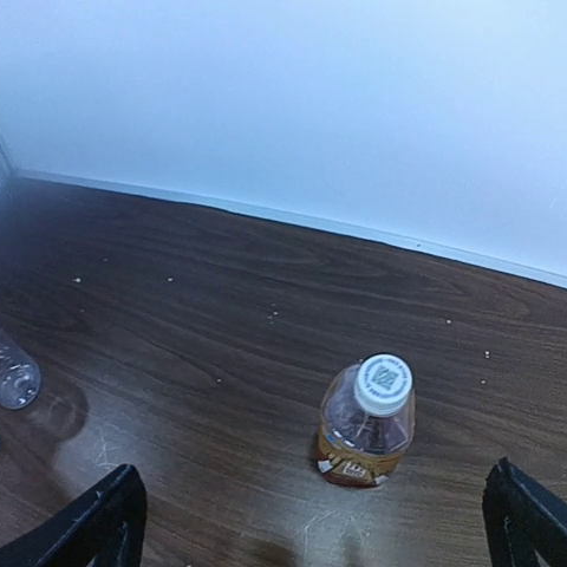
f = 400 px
> If you kept only the pixel columns with index above width / 2, would the cap at pixel 383,378 still be visible?
yes
> In a per-half count of items, which half's total, right or left, does the cap at pixel 383,378 add to?
right
